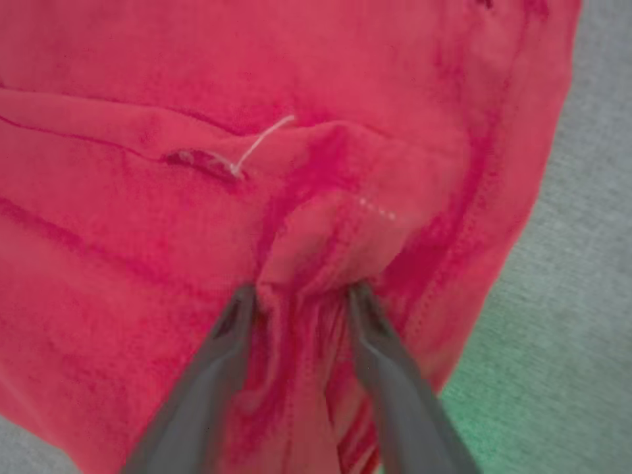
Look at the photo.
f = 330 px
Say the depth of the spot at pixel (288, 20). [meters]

0.111 meters

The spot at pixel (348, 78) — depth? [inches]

4.2 inches

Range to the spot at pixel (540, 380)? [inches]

3.9 inches

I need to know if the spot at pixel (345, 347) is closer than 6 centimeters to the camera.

nope

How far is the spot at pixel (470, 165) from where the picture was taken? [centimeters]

10.2 centimeters

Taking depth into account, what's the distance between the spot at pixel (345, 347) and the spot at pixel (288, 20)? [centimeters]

11.1 centimeters

